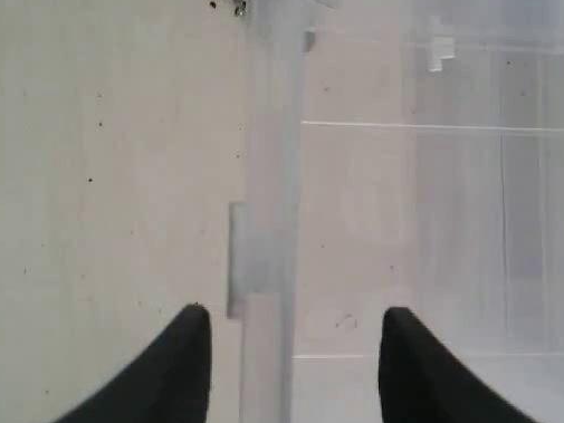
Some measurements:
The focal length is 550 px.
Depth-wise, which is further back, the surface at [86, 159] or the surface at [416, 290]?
the surface at [416, 290]
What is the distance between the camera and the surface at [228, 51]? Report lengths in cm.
26.5cm
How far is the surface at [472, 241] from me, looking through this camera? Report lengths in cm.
29.9cm
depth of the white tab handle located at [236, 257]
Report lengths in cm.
27.3cm
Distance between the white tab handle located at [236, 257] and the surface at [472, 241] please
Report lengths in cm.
13.0cm
